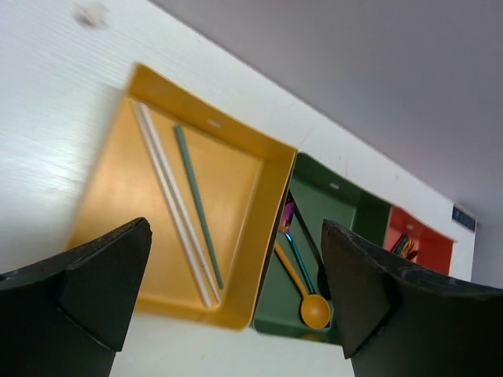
Find the left/right offset of the chopstick at pixel column 165, row 173 relative to the tips of the gripper.
[A] left by 0.08 meters
[B] right by 0.08 meters
-> A
Please estimate how far the yellow tray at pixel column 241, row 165 lies ahead of the gripper tips along its pointing axis.
[A] 0.35 meters
[B] 0.18 meters
-> B
Along the gripper's pointing direction, would the chopstick at pixel column 165, row 173 lie beyond a 0.06 meters advance?
[A] No
[B] Yes
-> B
